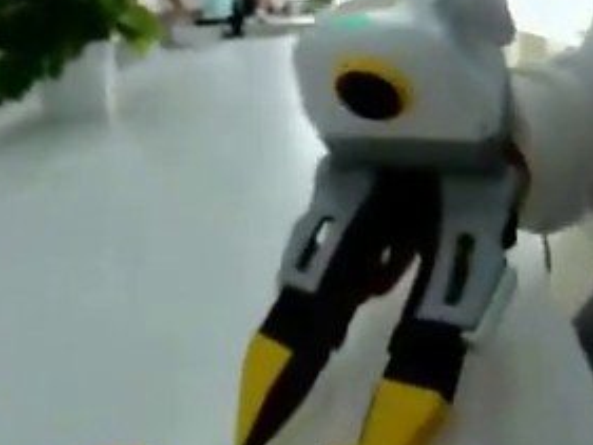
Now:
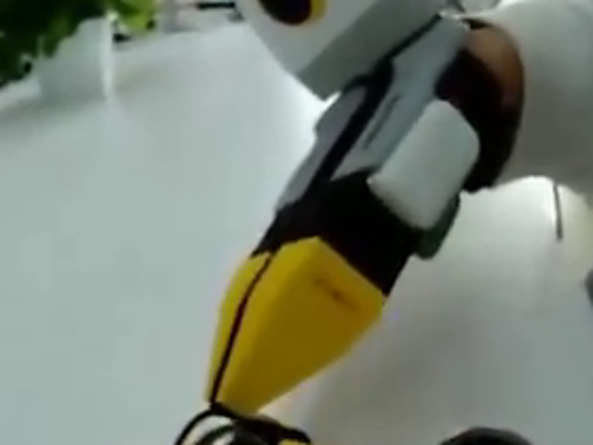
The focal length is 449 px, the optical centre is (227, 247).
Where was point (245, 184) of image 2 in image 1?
[256, 219]
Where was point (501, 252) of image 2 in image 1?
hidden
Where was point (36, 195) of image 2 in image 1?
[50, 223]
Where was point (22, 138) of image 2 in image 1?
[28, 160]
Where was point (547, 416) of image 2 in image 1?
[537, 443]
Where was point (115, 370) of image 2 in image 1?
[146, 405]
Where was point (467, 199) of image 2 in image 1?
hidden
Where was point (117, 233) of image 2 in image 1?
[135, 267]
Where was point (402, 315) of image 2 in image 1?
hidden
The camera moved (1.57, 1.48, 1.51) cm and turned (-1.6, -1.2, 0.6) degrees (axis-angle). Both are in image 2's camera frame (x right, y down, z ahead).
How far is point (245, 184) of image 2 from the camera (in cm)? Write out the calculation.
Same point in image 1: (256, 219)
Lens distortion: small
With the camera's turn undone = (256, 219) rotated by (1.6, 1.2, -0.6) degrees = (265, 206)
Disparity in y = 206 - 184 = 22 px
Pixels from centre = 206 - 247 = -41 px
Depth = (focal length * move down - pixels from centre * move ahead) / disparity = (449 * 1.48 - (-41) * 1.51) / 22 = (664.52 - (-61.91)) / 22 = 726.43 / 22 = 33.0 cm
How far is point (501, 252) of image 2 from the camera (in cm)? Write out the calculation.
Same point in image 1: hidden, so can't triangulate
Estimated depth ≈ 21.9 cm
